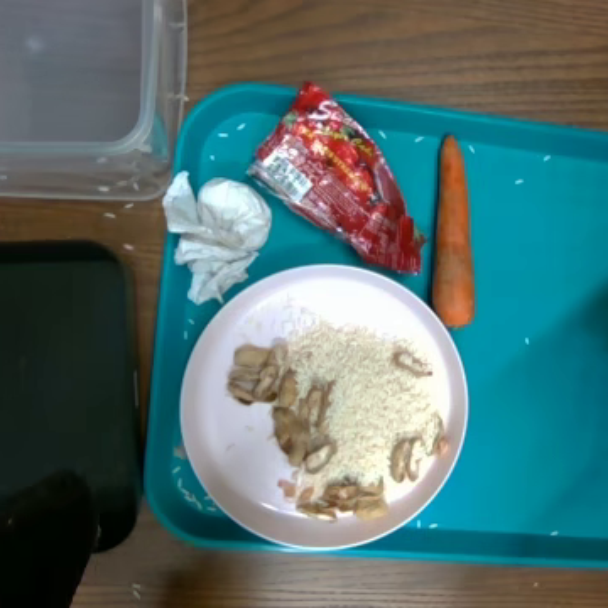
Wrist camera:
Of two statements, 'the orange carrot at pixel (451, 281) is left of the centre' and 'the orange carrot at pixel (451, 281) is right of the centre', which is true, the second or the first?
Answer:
The second.
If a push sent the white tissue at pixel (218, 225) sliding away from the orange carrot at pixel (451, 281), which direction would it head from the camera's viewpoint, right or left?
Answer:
Left.
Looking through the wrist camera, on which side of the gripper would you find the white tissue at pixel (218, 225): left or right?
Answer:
Left.
